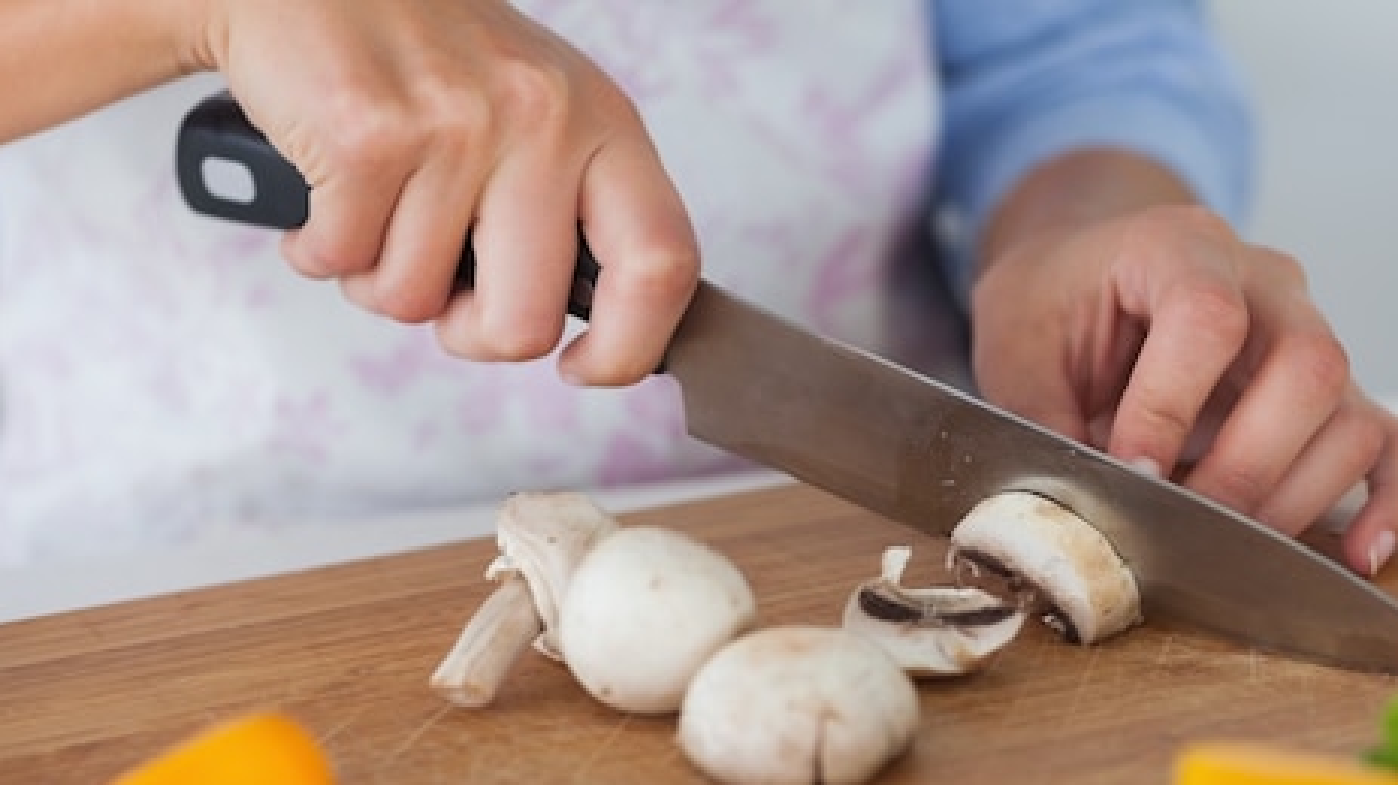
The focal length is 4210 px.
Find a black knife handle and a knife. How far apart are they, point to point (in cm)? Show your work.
Black knife handle: pixel (285, 194), depth ≈ 97.8 cm
Knife: pixel (922, 448), depth ≈ 98.8 cm
Difference across the image ≈ 15.9 cm
Depth difference = 98.8 − 97.8 = 1.0 cm
Distance = √(difference across the image² + depth difference²) = √(15.9² + 1.0²) = 15.9 cm
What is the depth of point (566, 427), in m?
1.182
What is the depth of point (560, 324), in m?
0.953
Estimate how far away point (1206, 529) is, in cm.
96.6
